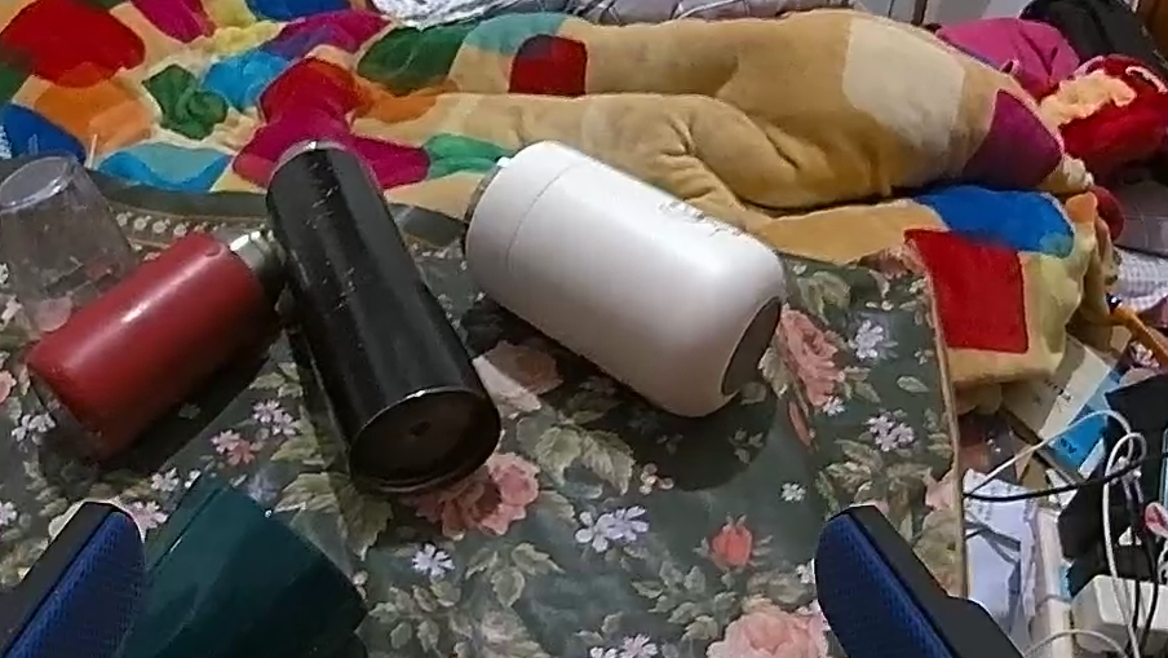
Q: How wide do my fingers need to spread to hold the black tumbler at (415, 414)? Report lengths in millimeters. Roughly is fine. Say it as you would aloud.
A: Fifty-four millimetres.
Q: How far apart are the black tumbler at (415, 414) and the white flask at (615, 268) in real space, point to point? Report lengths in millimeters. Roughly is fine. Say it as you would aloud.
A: One hundred one millimetres.
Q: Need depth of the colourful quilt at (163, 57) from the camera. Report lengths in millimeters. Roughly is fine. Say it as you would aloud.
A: Eight hundred twenty millimetres.
